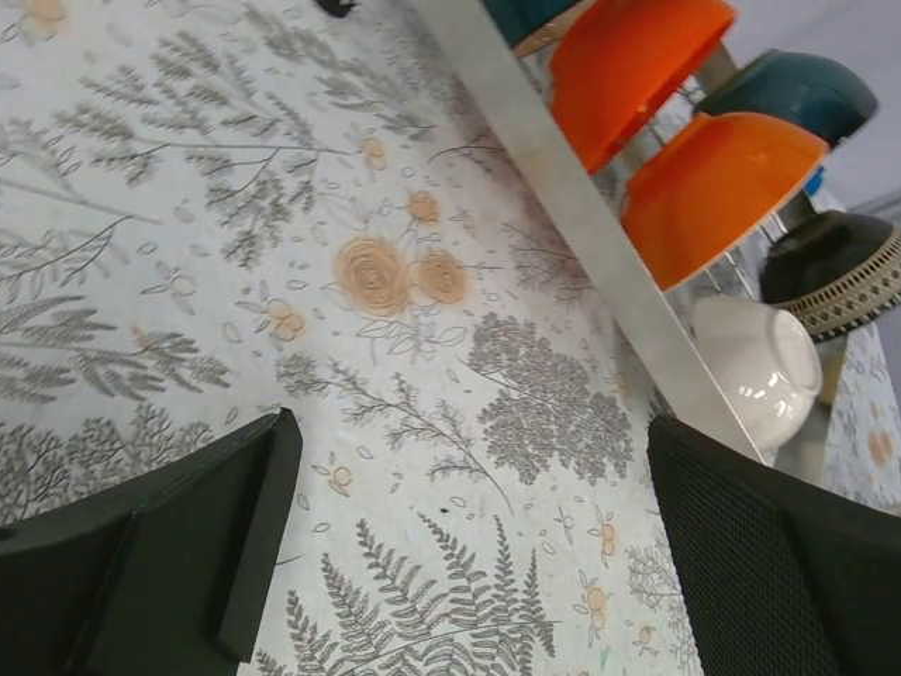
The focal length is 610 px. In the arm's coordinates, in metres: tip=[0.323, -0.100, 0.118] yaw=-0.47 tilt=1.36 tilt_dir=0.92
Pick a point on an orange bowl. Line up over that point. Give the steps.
Orange bowl: pixel (741, 158)
Spot straight below the gripper: (286, 485)
Gap right in the picture ≈ 0.152 m
Gap up in the picture ≈ 0.157 m
Picture right, in the arm's axes = (cos(yaw), sin(yaw)) = (cos(-0.47), sin(-0.47)) = (0.892, -0.453)
Picture up, in the arm's axes = (-sin(yaw), cos(yaw)) = (0.453, 0.892)
Move = gap right · picture right + gap up · picture up = 0.152 · (0.892, -0.453) + 0.157 · (0.453, 0.892) = (0.207, 0.071) m
Target = tip + move = (0.323, -0.100) + (0.207, 0.071) = (0.530, -0.029) m
Distance to move = √(0.207² + 0.071²) = 0.219 m
Lined up to begin with (within 0.02 m)? 0.219 ≥ 0.02, so no
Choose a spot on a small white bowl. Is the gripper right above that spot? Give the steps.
Small white bowl: pixel (753, 341)
Spot straight below the gripper: (286, 485)
Gap right in the picture ≈ 0.224 m
Gap up in the picture ≈ 0.096 m
Picture right, in the arm's axes = (cos(yaw), sin(yaw)) = (cos(-0.47), sin(-0.47)) = (0.892, -0.453)
Picture up, in the arm's axes = (-sin(yaw), cos(yaw)) = (0.453, 0.892)
Move = gap right · picture right + gap up · picture up = 0.224 · (0.892, -0.453) + 0.096 · (0.453, 0.892) = (0.243, -0.016) m
Target = tip + move = (0.323, -0.100) + (0.243, -0.016) = (0.566, -0.116) m
Distance to move = √(0.243² + (-0.016)²) = 0.244 m
Lined up (within 0.02 m)? 0.244 ≥ 0.02, so no
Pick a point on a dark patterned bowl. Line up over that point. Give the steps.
Dark patterned bowl: pixel (849, 264)
Spot straight below the gripper: (286, 485)
Gap right in the picture ≈ 0.308 m
Gap up in the picture ≈ 0.163 m
Picture right, in the arm's axes = (cos(yaw), sin(yaw)) = (cos(-0.47), sin(-0.47)) = (0.892, -0.453)
Picture up, in the arm's axes = (-sin(yaw), cos(yaw)) = (0.453, 0.892)
Move = gap right · picture right + gap up · picture up = 0.308 · (0.892, -0.453) + 0.163 · (0.453, 0.892) = (0.349, 0.006) m
Target = tip + move = (0.323, -0.100) + (0.349, 0.006) = (0.672, -0.094) m
Distance to move = √(0.349² + 0.006²) = 0.349 m
Lined up to begin with (within 0.02 m)? 0.349 ≥ 0.02, so no
